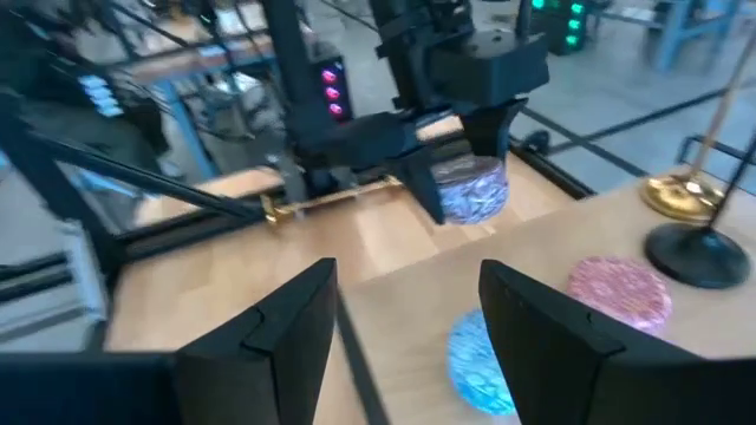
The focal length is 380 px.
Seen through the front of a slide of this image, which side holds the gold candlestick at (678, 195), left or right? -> Right.
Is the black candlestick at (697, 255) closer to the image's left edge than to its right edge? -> No.
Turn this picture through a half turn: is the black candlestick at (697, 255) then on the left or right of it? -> Left.
